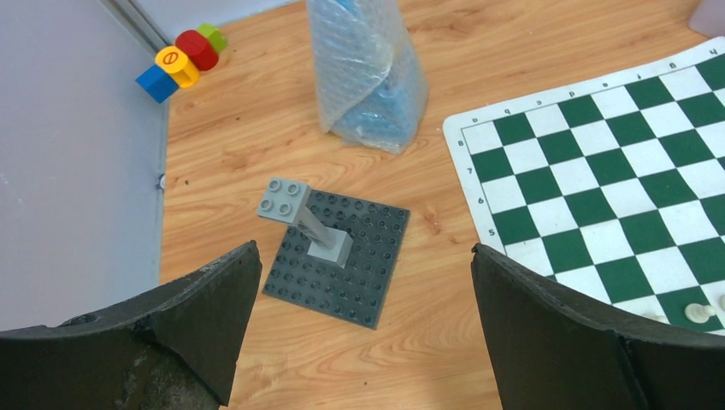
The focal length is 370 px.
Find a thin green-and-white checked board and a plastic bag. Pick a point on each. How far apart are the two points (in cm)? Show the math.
Thin green-and-white checked board: pixel (590, 158), depth ≈ 38.5 cm
Plastic bag: pixel (371, 81), depth ≈ 35.9 cm
Offset in the image plane ≈ 24.0 cm
Depth offset = 38.5 - 35.9 = 2.6 cm
Straight-line distance = sqrt(offset in the image plane^2 + depth offset^2) = sqrt(24.0^2 + 2.6^2) = 24.1 cm
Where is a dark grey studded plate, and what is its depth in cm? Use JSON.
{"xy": [340, 292], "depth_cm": 36.9}
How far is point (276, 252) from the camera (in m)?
0.415
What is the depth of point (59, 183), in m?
0.378
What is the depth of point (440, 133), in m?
0.435
